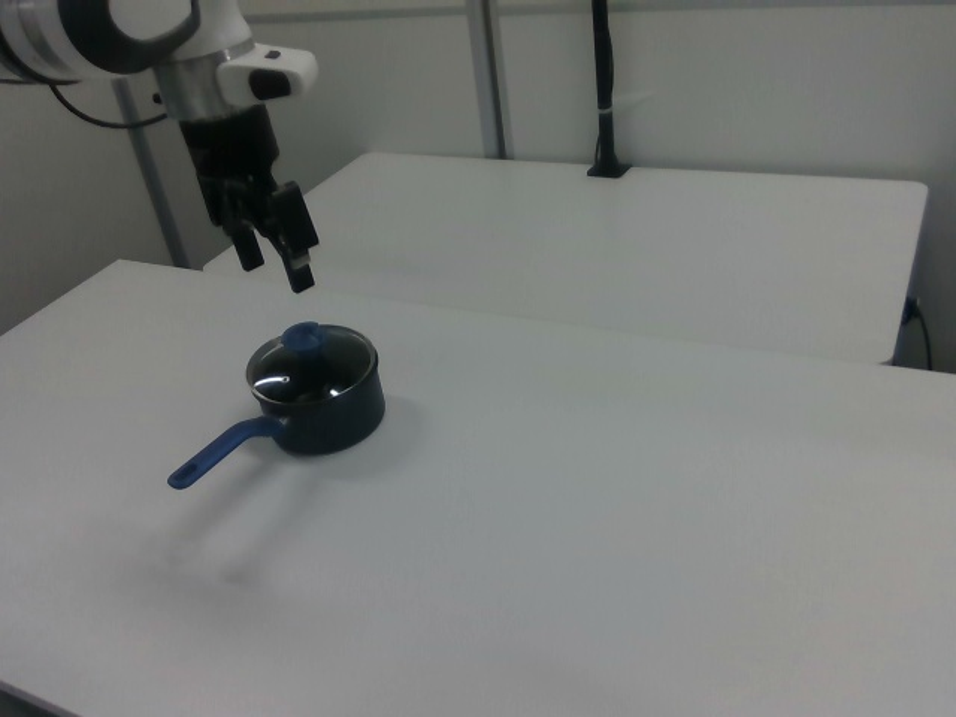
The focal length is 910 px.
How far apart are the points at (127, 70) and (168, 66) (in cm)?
6.9
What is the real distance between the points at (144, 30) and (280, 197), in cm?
17.2
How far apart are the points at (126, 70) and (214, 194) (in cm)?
21.1
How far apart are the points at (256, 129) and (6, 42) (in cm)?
19.5
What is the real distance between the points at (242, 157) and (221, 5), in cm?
12.2
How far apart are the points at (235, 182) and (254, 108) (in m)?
0.068
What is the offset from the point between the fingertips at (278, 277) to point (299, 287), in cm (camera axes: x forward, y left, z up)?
-3.9, -2.8, -1.3
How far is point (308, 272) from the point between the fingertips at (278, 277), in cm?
5.8
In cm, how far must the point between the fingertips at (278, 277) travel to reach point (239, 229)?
6.2
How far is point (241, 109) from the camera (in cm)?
76.7
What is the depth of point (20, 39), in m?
0.655
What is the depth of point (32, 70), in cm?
68.3
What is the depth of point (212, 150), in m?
0.768
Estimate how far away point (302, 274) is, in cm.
82.2
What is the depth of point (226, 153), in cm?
76.9
